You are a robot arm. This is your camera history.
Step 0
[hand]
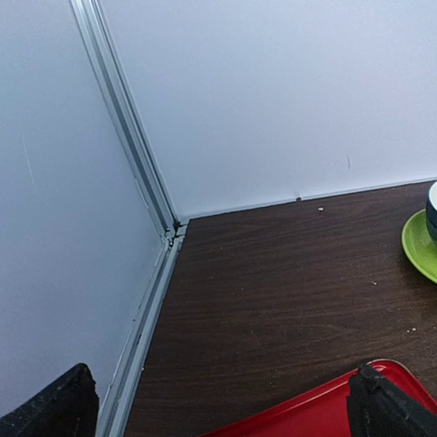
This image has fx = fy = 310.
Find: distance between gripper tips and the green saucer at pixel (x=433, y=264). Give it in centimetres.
27.5 centimeters.
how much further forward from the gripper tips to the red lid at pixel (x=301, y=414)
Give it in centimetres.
5.8 centimeters.
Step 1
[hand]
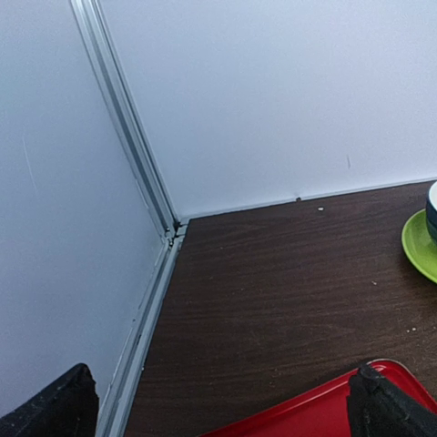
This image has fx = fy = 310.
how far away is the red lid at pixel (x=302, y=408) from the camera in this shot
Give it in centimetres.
20.1 centimeters.
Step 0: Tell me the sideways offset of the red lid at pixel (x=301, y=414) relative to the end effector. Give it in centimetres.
Right by 6.1 centimeters.
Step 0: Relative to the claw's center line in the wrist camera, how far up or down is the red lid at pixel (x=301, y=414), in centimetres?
Down by 12.3 centimeters.
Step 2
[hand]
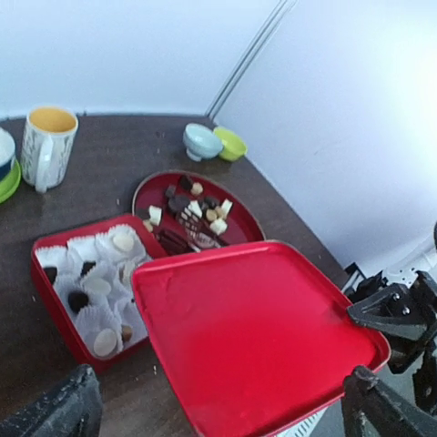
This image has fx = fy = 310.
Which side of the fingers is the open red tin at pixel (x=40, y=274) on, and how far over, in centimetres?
Left by 22.5 centimeters.
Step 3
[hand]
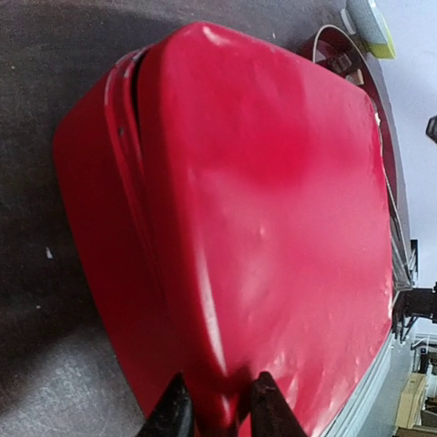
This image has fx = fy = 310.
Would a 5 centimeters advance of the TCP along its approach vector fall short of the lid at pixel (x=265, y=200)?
Nope.
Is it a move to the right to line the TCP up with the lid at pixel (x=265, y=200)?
Yep.
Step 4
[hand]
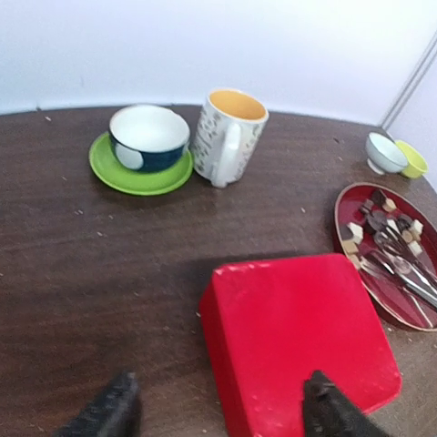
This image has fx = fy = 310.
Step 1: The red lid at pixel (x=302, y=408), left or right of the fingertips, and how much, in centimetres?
Right by 6.3 centimeters.
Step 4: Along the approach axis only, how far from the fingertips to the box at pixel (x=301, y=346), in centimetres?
13.3 centimeters.
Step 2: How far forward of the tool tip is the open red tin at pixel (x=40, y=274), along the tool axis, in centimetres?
21.6 centimeters.
